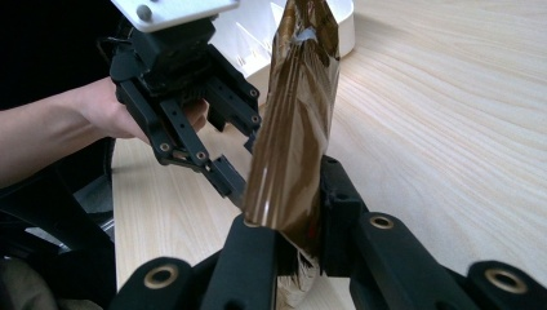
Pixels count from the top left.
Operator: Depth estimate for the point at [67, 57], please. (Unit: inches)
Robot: roughly 35.9 inches
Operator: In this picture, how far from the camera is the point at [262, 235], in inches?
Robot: roughly 2.7 inches
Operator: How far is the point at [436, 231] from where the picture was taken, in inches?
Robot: roughly 7.4 inches
